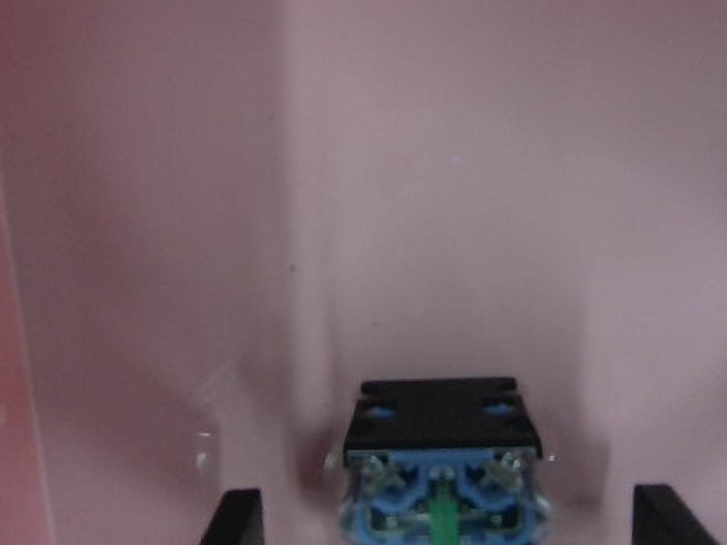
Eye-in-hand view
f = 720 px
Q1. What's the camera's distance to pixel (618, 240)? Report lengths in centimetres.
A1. 14.0 cm.

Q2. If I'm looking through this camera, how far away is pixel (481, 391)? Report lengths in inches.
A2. 5.6 in.

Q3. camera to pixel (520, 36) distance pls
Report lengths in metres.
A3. 0.131 m.

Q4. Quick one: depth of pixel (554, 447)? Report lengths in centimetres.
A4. 15.4 cm.

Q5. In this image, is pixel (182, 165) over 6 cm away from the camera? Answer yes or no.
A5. Yes.

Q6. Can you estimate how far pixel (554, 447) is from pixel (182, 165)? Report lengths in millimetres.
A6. 96 mm.

